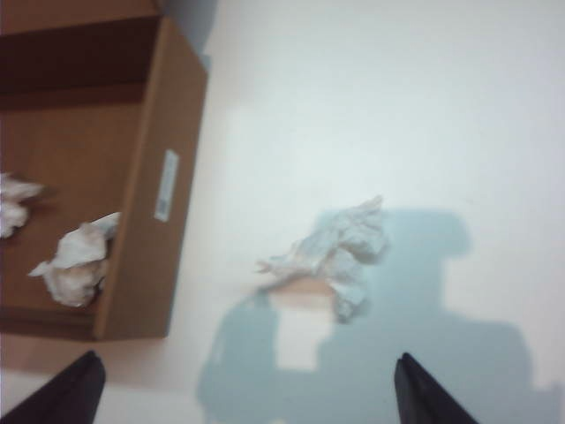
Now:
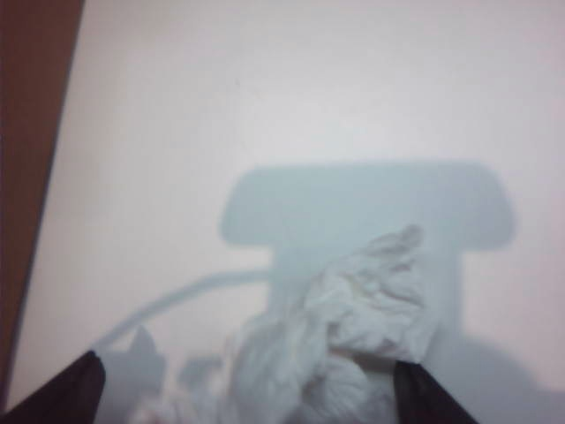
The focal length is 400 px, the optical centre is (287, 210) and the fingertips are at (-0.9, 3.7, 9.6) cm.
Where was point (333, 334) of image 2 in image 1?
[341, 236]
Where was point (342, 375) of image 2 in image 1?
[342, 256]
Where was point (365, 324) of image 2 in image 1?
[354, 233]
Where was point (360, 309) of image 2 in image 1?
[353, 230]
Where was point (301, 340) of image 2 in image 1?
[328, 234]
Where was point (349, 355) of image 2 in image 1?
[346, 248]
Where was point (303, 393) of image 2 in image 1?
[327, 256]
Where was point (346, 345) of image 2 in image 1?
[346, 242]
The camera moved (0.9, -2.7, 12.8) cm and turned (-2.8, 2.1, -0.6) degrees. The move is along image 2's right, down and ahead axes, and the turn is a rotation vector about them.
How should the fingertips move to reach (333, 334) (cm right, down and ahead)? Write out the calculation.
Match in image 1: (341, 236)
Lens distortion: small
Corrected for the turn = (341, 236) rotated by (2.8, -2.1, 0.6) degrees = (326, 217)
Shift in y = 217 - 334 = -117 px
Pixels from centre = 217 - 210 = 7 px
Depth = (focal length * move down - pixels from centre * move ahead) / shift = (400 * (-2.7) - 7 * 12.8) / (-117) = (-1080 - 89.6) / (-117) = -1169.6 / (-117) = 10.0 cm
Right of the camera = (x - centre x) * depth / focal length = (333 - 287) * 10.0 / 400 = 1.1 cm
Down from the camera = (y - centre y) * depth / focal length = (334 - 210) * 10.0 / 400 = 3.1 cm
From the fingertips = (right, down, depth) - fingertips = (1.1, 3.1, 10.0) - (-0.9, 3.7, 9.6) = (2.0, -0.6, 0.4) cm
Would closing now pinch that exact spot? maybe
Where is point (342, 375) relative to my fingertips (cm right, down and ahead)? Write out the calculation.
Match in image 1: (342, 256)
Lens distortion: small
Corrected for the turn = (342, 256) rotated by (2.8, -2.1, 0.6) degrees = (327, 237)
Shift in y = 237 - 375 = -138 px
Pixels from centre = 237 - 210 = 27 px
Depth = (focal length * move down - pixels from centre * move ahead) / shift = (400 * (-2.7) - 27 * 12.8) / (-138) = (-1080 - 345.6) / (-138) = -1425.6 / (-138) = 10.3 cm
Right of the camera = (x - centre x) * depth / focal length = (342 - 287) * 10.3 / 400 = 1.4 cm
Down from the camera = (y - centre y) * depth / focal length = (375 - 210) * 10.3 / 400 = 4.2 cm
From the fingertips = (right, down, depth) - fingertips = (1.4, 4.2, 10.3) - (-0.9, 3.7, 9.6) = (2.3, 0.5, 0.7) cm
Would closing now pinch that exact spot? maybe
